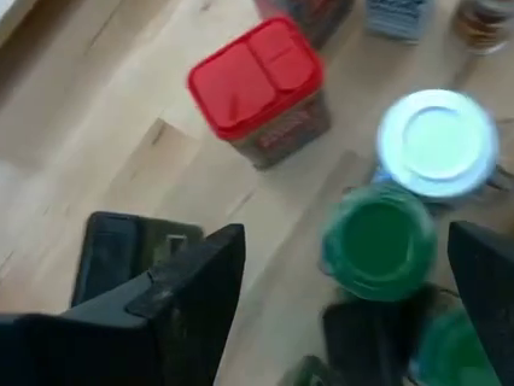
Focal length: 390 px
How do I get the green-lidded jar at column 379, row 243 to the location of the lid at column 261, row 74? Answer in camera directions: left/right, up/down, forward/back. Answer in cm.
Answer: Left by 5 cm; up by 8 cm; forward by 4 cm.
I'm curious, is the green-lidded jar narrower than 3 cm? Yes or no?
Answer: No.
